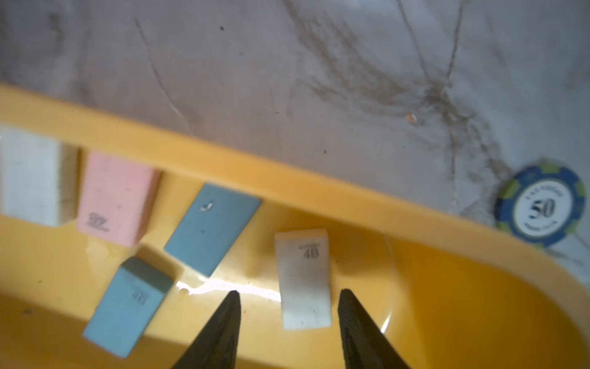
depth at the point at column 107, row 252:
4.2 in
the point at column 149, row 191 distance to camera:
3.6 in
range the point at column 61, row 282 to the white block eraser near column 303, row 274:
5.1 in
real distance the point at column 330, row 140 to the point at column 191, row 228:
2.9 in
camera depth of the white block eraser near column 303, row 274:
3.8 in
